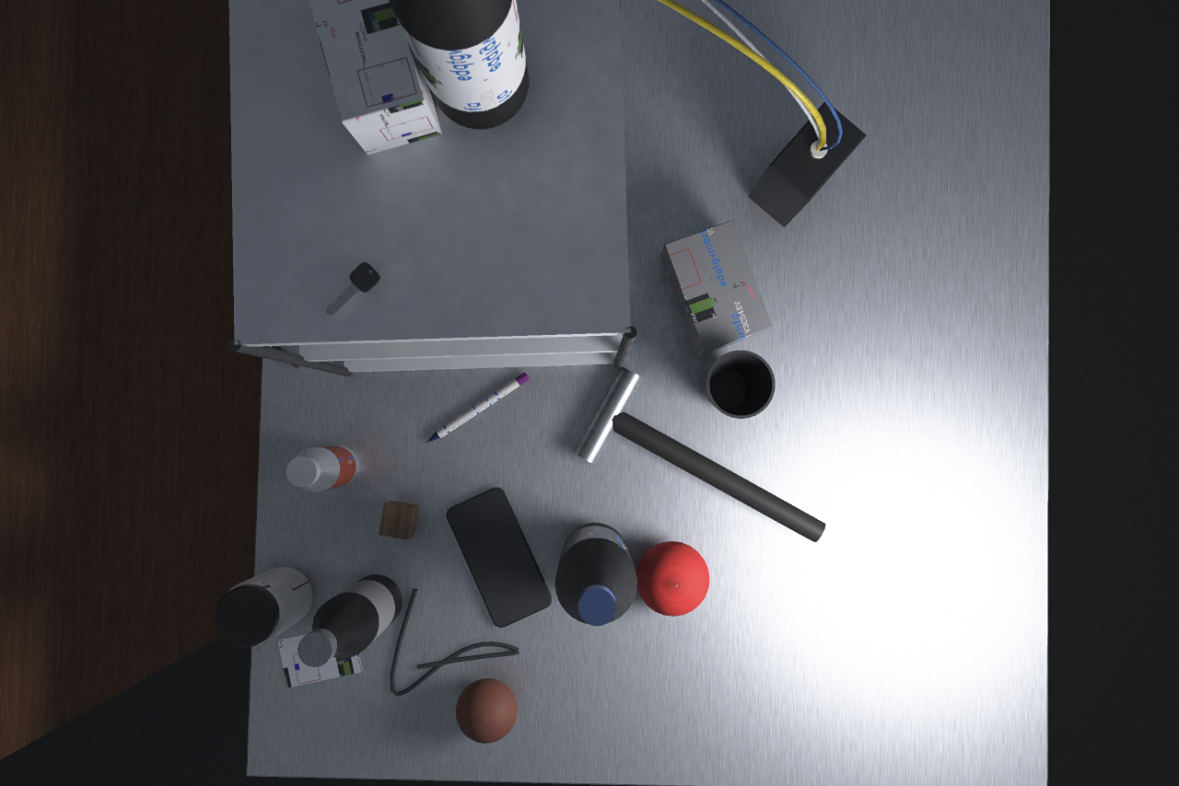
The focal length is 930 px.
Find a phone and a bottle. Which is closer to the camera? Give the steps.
Phone: pixel (498, 557), depth ≈ 103.6 cm
Bottle: pixel (351, 620), depth ≈ 87.6 cm
Depths: 87.6 < 103.6
Answer: bottle
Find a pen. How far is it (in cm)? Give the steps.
Location: (479, 407)
Edges: (426, 442), (527, 375)
Apparent size = sqrt((527 - 426)^2 + (442 - 375)^2) = 121 px
True size ≈ 13.6 cm
Depth = focal length * true size / apparent size = 930 * 13.6 / 121 = 104.5 cm
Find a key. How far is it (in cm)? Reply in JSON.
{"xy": [356, 284], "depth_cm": 71.4}
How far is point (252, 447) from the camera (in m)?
1.896
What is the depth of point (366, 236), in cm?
71.9
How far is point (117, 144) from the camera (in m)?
1.332
